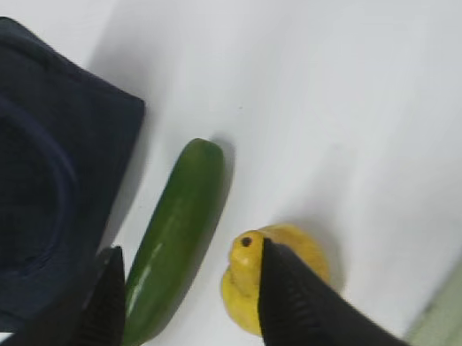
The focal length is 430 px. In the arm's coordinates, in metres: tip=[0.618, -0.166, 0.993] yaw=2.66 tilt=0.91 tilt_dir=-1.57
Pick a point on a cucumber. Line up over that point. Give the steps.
Cucumber: pixel (178, 240)
Where the gripper would land: (346, 310)
Error right in the picture ≈ -0.111 m
Error up in the picture ≈ 0.056 m
Picture right, in the arm's axes = (cos(yaw), sin(yaw)) = (cos(2.66), sin(2.66)) = (-0.886, 0.463)
Picture up, in the arm's axes = (-sin(yaw), cos(yaw)) = (-0.463, -0.886)
Move = error right · picture right + error up · picture up = -0.111 · (-0.886, 0.463) + 0.056 · (-0.463, -0.886) = (0.072, -0.101) m
Target = tip + move = (0.618, -0.166) + (0.072, -0.101) = (0.690, -0.267) m
Length of the move = √(0.072² + (-0.101)²) = 0.124 m
Lined up before moving (within 0.02 m)? 0.124 ≥ 0.02, so no
